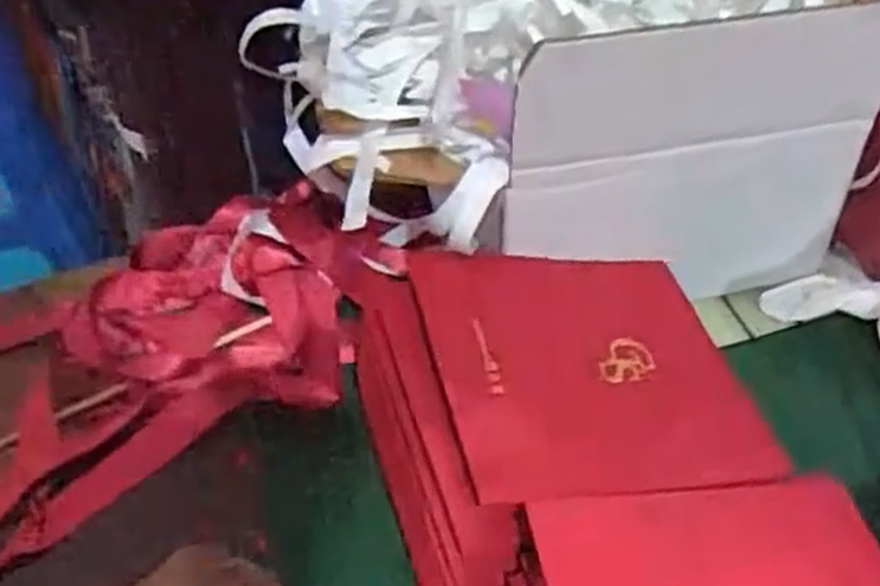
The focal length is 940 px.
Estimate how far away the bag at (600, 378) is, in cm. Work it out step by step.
Edge pixels: (410, 257), (791, 472)
Physical size ≈ 19.3 cm
Size in pixels = sqrt((791 - 410)^2 + (472 - 257)^2) = 437 px
Depth = focal length * physical size / size in pixels = 940 * 19.3 / 437 = 41.5 cm
